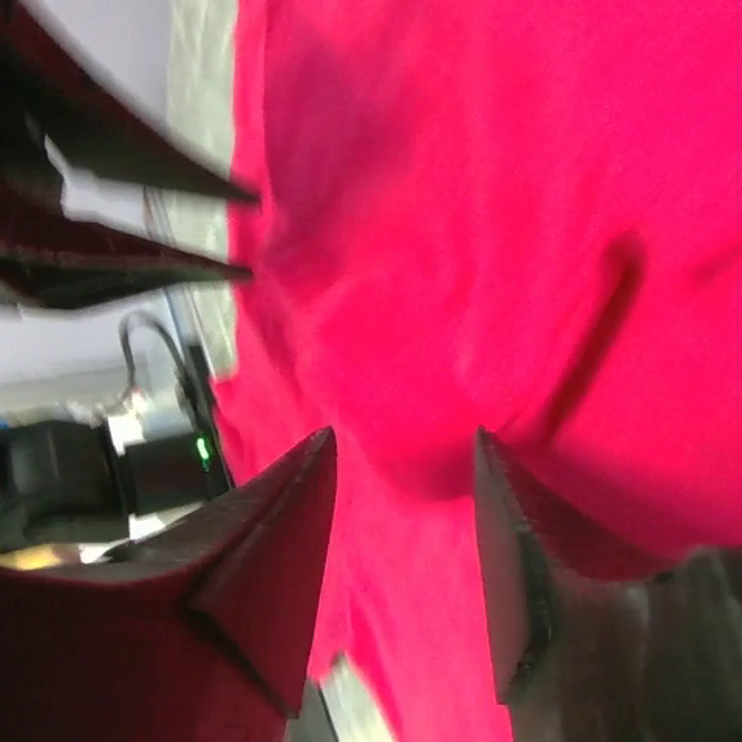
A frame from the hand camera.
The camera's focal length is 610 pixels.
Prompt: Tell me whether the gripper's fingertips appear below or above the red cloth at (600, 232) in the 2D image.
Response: below

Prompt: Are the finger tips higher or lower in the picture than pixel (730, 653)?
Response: higher

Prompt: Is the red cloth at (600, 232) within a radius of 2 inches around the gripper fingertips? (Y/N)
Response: N

